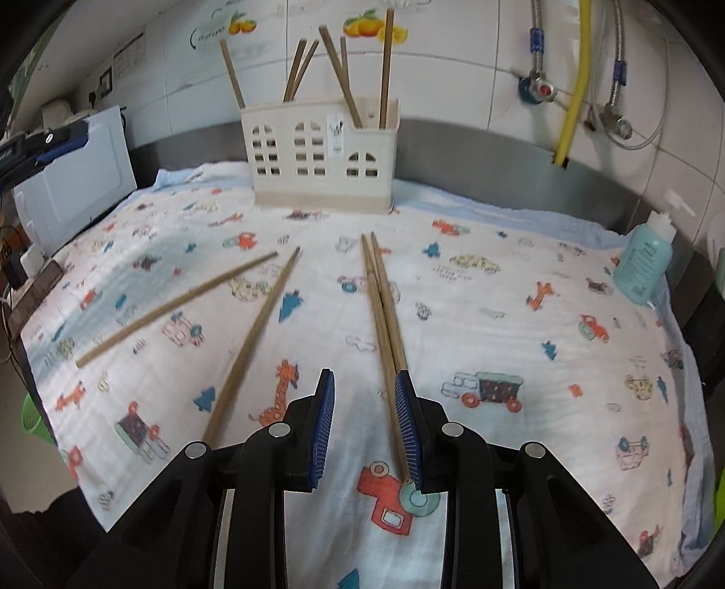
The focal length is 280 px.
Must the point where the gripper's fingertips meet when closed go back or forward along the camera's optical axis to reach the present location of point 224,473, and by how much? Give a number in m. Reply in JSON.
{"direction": "back", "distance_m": 0.066}

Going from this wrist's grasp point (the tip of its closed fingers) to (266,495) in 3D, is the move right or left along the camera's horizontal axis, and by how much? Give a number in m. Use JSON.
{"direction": "left", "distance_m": 0.023}

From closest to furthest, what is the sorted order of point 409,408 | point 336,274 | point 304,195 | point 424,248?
point 409,408 → point 336,274 → point 424,248 → point 304,195

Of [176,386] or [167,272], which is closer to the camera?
[176,386]

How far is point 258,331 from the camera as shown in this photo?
194 mm

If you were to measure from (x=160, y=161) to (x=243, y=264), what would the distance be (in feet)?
1.76

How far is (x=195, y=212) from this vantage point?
13.82 inches

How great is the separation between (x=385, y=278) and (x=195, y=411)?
7.06 inches

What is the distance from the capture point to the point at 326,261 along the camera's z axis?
258mm

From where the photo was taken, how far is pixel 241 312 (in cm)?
20.9

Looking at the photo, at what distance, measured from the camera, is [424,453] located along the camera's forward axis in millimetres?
72

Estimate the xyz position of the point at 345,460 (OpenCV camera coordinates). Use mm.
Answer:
(-9, 81, 133)

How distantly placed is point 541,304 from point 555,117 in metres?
0.32

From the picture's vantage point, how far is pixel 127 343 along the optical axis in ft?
0.59

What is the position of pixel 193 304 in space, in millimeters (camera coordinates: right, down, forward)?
(-149, -4, 215)

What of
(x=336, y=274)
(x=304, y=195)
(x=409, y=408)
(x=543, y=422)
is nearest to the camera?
(x=409, y=408)

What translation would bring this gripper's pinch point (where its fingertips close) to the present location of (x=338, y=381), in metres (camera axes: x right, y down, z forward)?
(-0.015, 0.009, 0.041)

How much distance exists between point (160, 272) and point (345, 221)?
0.733ft

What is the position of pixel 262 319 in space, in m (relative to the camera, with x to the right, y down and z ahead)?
(-0.075, 0.008, 0.201)

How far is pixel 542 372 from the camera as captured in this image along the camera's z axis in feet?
0.56

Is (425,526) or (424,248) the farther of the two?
(424,248)

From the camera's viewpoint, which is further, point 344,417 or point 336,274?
point 336,274

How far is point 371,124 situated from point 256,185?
0.17 m

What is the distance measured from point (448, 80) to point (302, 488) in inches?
18.49

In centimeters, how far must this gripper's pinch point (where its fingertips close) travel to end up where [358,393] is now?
3.8

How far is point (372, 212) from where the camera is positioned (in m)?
0.33

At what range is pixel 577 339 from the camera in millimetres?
191
